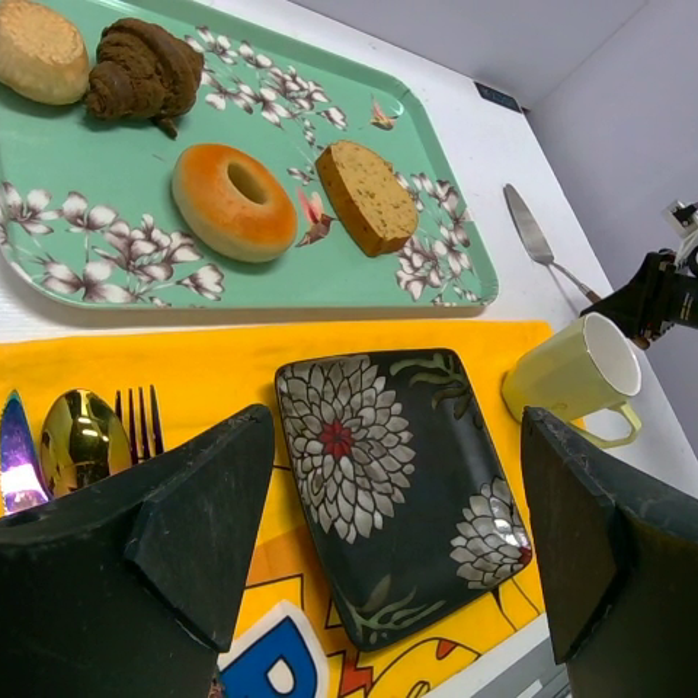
(1) Would you mind estimating how wide the bread is?
Solution: About 10 cm.
(2) Which is further off, the bread or the pale mug?
Solution: The pale mug.
(3) Tell me which of the black flowered plate and the green flowered tray sits nearer to the lens.
Solution: The green flowered tray.
(4) how far is it the bread at (236, 202) to the green flowered tray at (48, 175)
Solution: About 12 cm.
